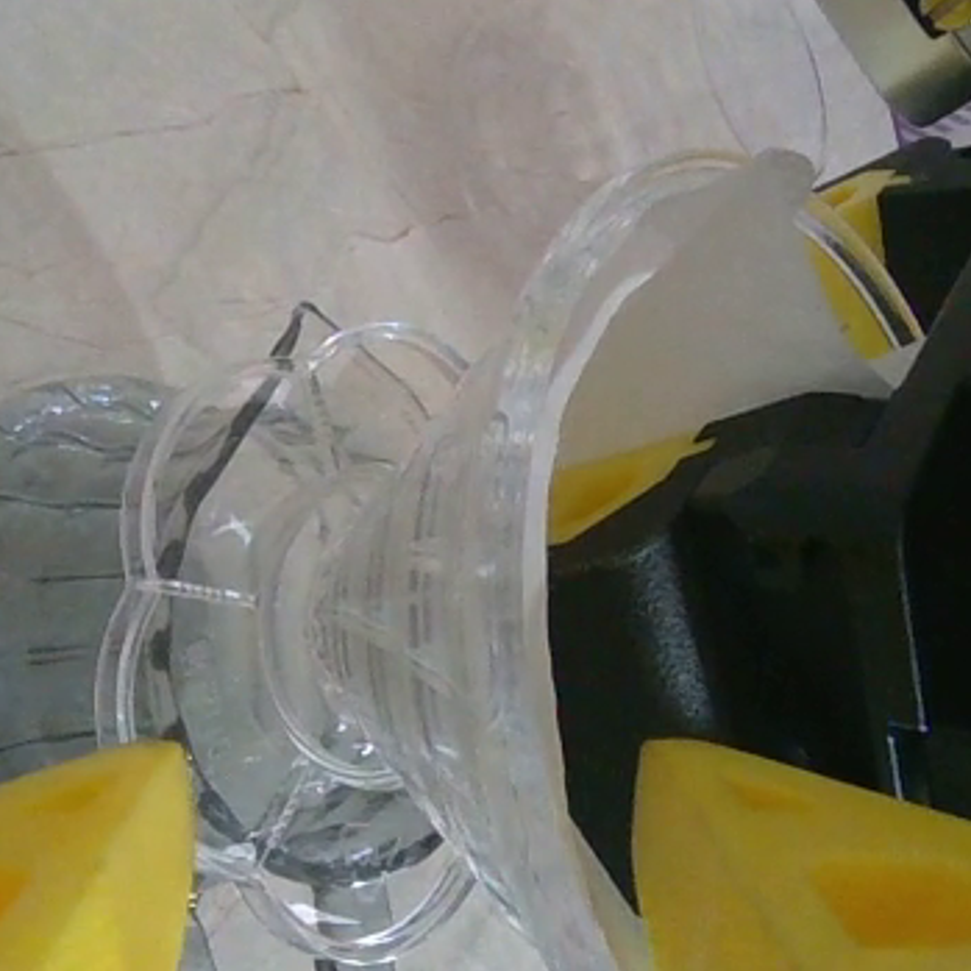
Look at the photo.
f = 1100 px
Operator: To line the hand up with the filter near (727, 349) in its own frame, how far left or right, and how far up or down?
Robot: Right by 1.4 in; up by 0.9 in
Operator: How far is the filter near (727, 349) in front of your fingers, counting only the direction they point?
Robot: About 1.6 in
